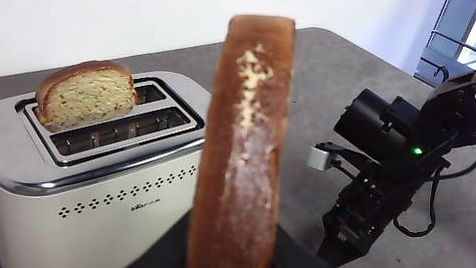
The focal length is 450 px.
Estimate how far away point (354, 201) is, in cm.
52.8
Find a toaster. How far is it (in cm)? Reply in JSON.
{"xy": [82, 197], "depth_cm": 40.3}
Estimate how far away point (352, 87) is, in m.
1.004
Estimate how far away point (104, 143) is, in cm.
46.1
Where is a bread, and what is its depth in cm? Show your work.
Pixel: (234, 211)
Edges: (197, 184), (278, 192)
Apparent size = sqrt((278 - 197)**2 + (192 - 184)**2) = 81 px
Real size ~ 1.6 cm
Distance from the camera = focal length * real size / apparent size = 450 * 1.6 / 81 = 8.9 cm
